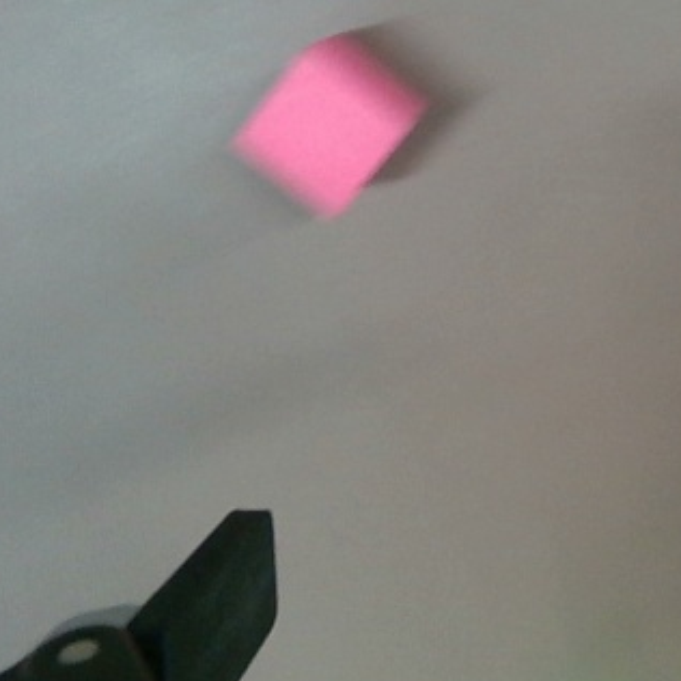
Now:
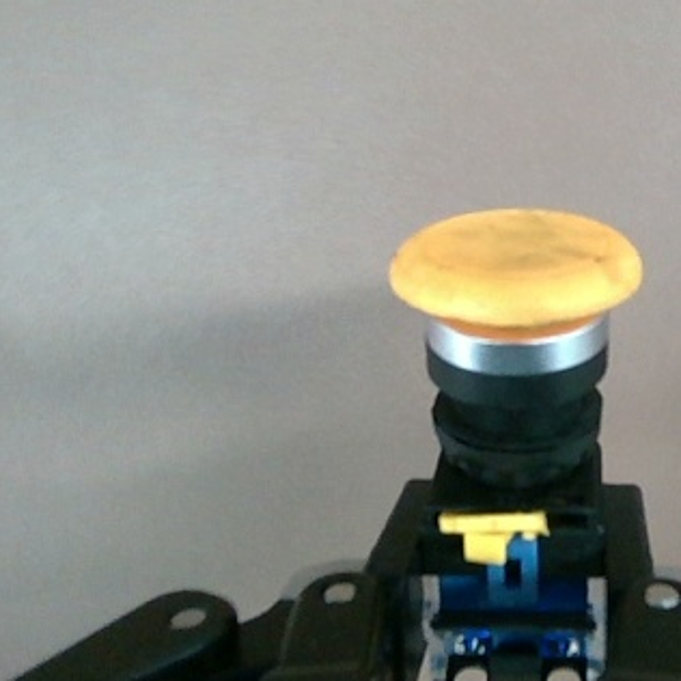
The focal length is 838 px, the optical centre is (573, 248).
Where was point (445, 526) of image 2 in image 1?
moved
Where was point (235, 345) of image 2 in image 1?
out of view
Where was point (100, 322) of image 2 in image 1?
out of view
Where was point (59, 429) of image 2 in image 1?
[608, 54]
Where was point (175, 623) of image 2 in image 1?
on the gripper
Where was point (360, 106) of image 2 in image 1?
out of view
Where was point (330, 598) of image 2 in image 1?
on the gripper
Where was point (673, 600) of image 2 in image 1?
on the gripper
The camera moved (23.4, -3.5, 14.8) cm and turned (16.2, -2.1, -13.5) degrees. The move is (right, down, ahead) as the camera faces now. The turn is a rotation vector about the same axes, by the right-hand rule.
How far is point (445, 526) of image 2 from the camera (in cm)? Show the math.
In image 1: it moved, so can't triangulate
Estimated depth ≈ 12.3 cm
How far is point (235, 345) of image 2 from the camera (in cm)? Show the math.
In image 1: out of view, so can't triangulate
Estimated depth ≈ 30.2 cm
